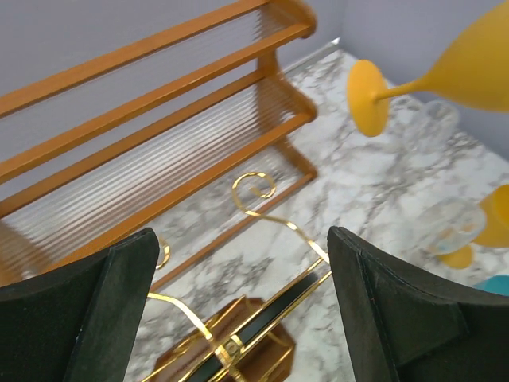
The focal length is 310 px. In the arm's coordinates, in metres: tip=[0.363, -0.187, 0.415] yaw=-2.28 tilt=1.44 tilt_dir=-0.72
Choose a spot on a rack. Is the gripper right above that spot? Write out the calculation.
Rack: pixel (262, 310)
Spot straight below the gripper: (240, 343)
Offset right in the image: about 0.016 m
Offset up in the image: about -0.010 m (measured in the arm's xy plane; from this camera angle, the point appears above the landing spot)
Image right, in the arm's axes = (cos(yaw), sin(yaw)) = (cos(-2.28), sin(-2.28)) = (-0.651, -0.759)
Image up, in the arm's axes = (-sin(yaw), cos(yaw)) = (0.759, -0.651)
Move = offset right * image right + offset up * image up = 0.016 * (-0.651, -0.759) + (-0.010) * (0.759, -0.651) = (-0.018, -0.006) m
New position = tip + move = (0.363, -0.187) + (-0.018, -0.006) = (0.345, -0.193) m
Distance to move = sqrt((-0.018)^2 + (-0.006)^2) = 0.019 m
Lined up (within 0.02 m)? 0.019 < 0.02, so yes
